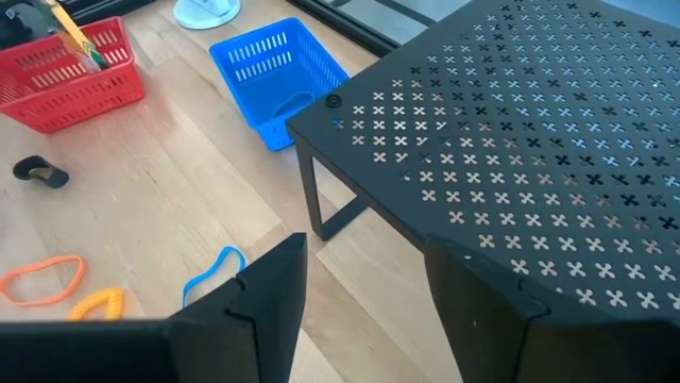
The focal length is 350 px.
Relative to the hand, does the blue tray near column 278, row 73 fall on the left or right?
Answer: left
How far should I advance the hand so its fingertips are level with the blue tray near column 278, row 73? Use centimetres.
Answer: 37.6 centimetres
